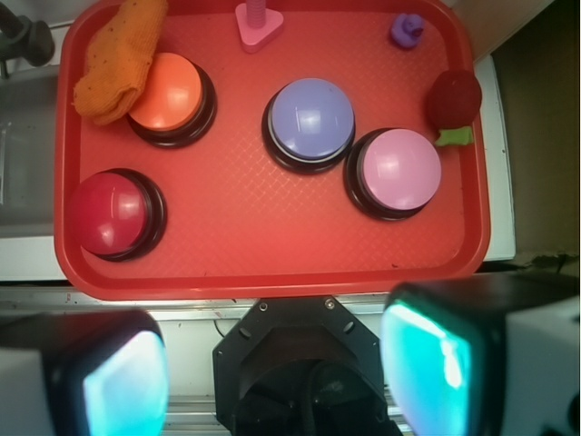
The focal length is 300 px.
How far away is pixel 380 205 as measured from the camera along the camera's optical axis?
0.865 ft

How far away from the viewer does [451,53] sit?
28.9 centimetres

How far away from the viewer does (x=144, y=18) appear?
22.3 centimetres

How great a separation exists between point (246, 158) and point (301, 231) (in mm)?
87

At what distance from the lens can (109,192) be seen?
25.1cm

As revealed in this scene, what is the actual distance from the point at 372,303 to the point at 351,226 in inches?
3.02

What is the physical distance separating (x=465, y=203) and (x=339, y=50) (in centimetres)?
19.7

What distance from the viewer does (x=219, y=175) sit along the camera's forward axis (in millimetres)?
285

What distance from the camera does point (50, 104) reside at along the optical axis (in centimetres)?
31.0

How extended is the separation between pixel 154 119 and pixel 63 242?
14.4cm

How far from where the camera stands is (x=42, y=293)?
0.291 meters

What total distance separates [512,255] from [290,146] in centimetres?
26.3

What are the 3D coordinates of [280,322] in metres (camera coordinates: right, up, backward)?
(0.004, -0.089, -0.265)

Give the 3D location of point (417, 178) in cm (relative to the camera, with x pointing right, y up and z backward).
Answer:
(12.2, 3.8, -25.5)

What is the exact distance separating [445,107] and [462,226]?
11.6cm

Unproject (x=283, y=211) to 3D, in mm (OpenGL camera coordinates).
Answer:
(7, 11, -286)

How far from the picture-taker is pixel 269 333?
26.2 centimetres

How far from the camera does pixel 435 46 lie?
0.965 ft
